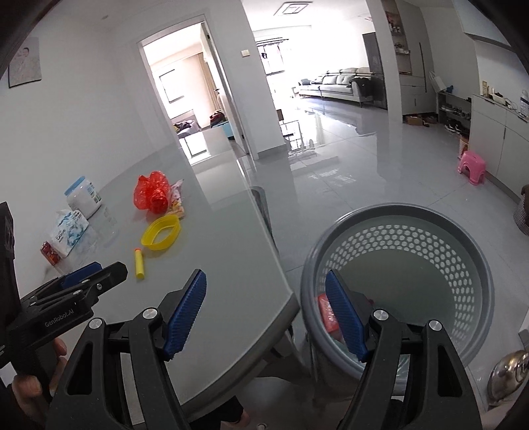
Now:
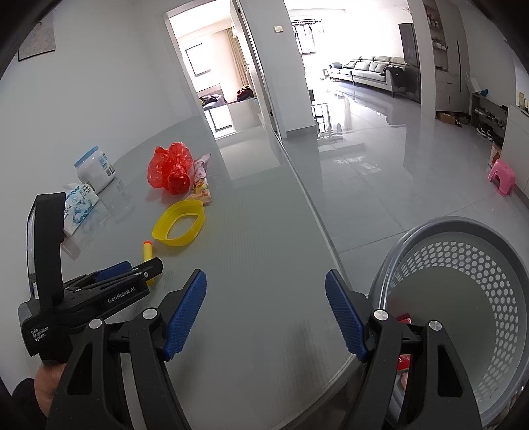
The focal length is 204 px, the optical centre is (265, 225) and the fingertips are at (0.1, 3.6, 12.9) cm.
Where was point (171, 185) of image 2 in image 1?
[154, 205]
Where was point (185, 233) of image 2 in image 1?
[166, 238]
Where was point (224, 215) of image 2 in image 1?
[195, 225]
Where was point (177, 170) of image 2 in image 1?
[157, 193]
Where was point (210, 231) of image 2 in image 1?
[185, 237]
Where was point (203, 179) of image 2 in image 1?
[177, 199]
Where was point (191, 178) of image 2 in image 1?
[169, 199]
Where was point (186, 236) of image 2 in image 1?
[166, 241]
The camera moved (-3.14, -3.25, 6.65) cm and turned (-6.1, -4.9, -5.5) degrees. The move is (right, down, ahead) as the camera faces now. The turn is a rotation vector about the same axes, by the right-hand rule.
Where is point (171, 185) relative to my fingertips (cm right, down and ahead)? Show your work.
Same point in image 1: (154, 205)
Lens distortion: significant, but it mostly cancels in the depth
With the camera's turn undone = (154, 205) rotated by (6.1, 4.9, 5.5) degrees = (177, 174)
Shift in y = 174 - 185 = -11 px
Pixels from centre = 174 - 225 = -51 px
Depth = (focal length * move down - pixels from centre * move ahead) / shift = (204 * (-3.25) - (-51) * 6.65) / (-11) = (-663 - (-339.15)) / (-11) = -323.85 / (-11) = 29.4 cm
Right of the camera ~ -14.9 cm
Down from the camera ~ -6.5 cm
Offset = (right, down, depth) - fingertips = (-14.9, -6.5, 29.4) - (0.1, 3.6, 12.9) = (-15.0, -10.1, 16.5) cm
Would the fingertips close on that exact spot? no
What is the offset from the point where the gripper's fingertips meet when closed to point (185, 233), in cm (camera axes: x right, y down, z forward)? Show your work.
Same point in image 1: (166, 238)
Lens distortion: small
With the camera's turn undone = (166, 238) rotated by (6.1, 4.9, 5.5) degrees = (187, 208)
Shift in y = 208 - 233 = -25 px
Pixels from centre = 208 - 225 = -17 px
Depth = (focal length * move down - pixels from centre * move ahead) / shift = (204 * (-3.25) - (-17) * 6.65) / (-25) = (-663 - (-113.05)) / (-25) = -549.95 / (-25) = 22.0 cm
Right of the camera ~ -9.1 cm
Down from the camera ~ 0.9 cm
Offset = (right, down, depth) - fingertips = (-9.1, 0.9, 22.0) - (0.1, 3.6, 12.9) = (-9.2, -2.7, 9.1) cm
Would the fingertips close on that exact spot? no
